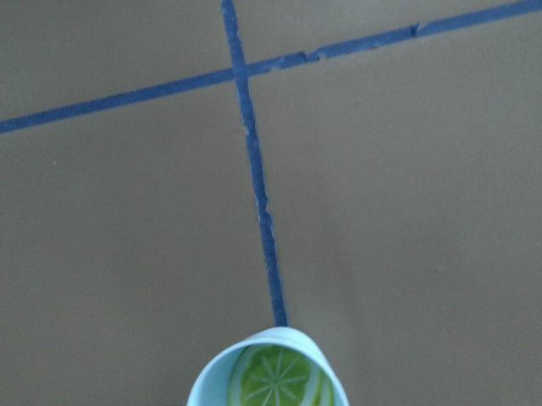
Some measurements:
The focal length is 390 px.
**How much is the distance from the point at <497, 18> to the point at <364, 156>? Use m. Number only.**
0.136

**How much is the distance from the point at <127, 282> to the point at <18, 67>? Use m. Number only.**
0.195

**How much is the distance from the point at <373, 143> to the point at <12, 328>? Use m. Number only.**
0.294

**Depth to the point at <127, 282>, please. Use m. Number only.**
0.281

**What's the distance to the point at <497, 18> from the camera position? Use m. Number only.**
0.274

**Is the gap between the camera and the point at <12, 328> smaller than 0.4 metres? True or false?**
True.

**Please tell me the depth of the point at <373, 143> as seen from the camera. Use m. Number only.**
0.273

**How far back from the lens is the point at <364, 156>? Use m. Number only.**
0.273

